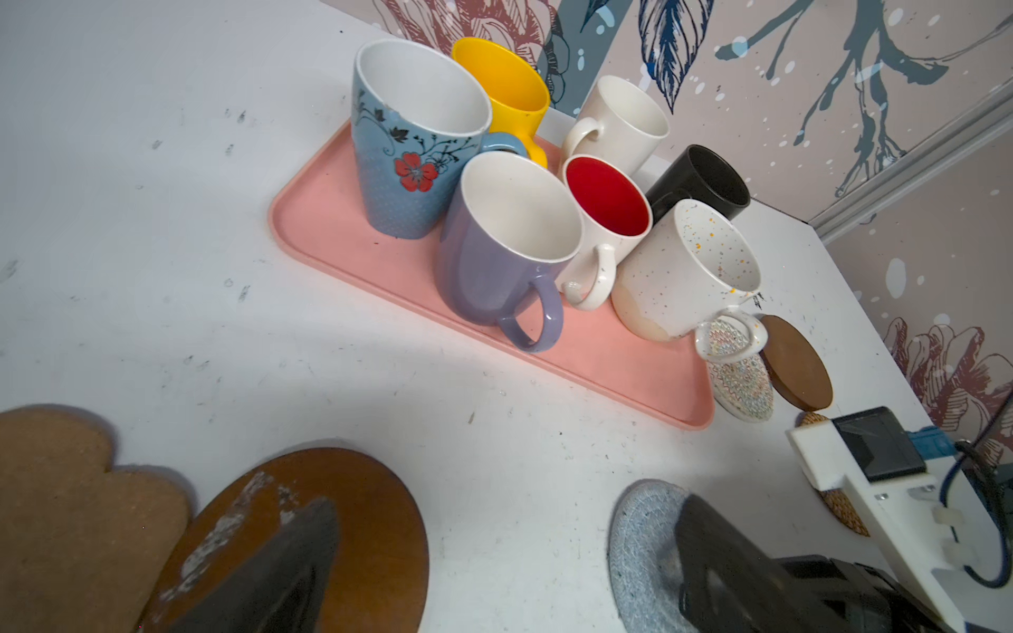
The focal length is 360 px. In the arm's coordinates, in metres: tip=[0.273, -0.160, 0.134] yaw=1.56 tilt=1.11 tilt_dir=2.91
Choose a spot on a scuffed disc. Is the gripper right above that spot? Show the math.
Scuffed disc: pixel (372, 521)
Spot straight below the gripper: (410, 540)
Offset right in the image: about -0.020 m
Offset up in the image: about 0.008 m
Image right, in the arm's axes = (cos(yaw), sin(yaw)) = (cos(1.56), sin(1.56)) = (0.011, 1.000)
Image up, in the arm's axes = (-sin(yaw), cos(yaw)) = (-1.000, 0.011)
Move = offset right * image right + offset up * image up = -0.020 * (0.011, 1.000) + 0.008 * (-1.000, 0.011) = (-0.008, -0.020) m
New position = tip + move = (0.273, -0.160) + (-0.008, -0.020) = (0.265, -0.180) m
Length of the move = sqrt((-0.008)^2 + (-0.020)^2) = 0.022 m
Lined up (within 0.02 m)? 0.022 >= 0.02, so no
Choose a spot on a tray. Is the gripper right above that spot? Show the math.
Tray: pixel (603, 362)
Spot straight below the gripper: (410, 540)
Offset right in the image: about 0.148 m
Offset up in the image: about 0.124 m
Image right, in the arm's axes = (cos(yaw), sin(yaw)) = (cos(1.56), sin(1.56)) = (0.011, 1.000)
Image up, in the arm's axes = (-sin(yaw), cos(yaw)) = (-1.000, 0.011)
Move = offset right * image right + offset up * image up = 0.148 * (0.011, 1.000) + 0.124 * (-1.000, 0.011) = (-0.122, 0.149) m
New position = tip + move = (0.273, -0.160) + (-0.122, 0.149) = (0.151, -0.011) m
Length of the move = sqrt((-0.122)^2 + 0.149^2) = 0.193 m
Lined up (within 0.02 m)? 0.193 >= 0.02, so no
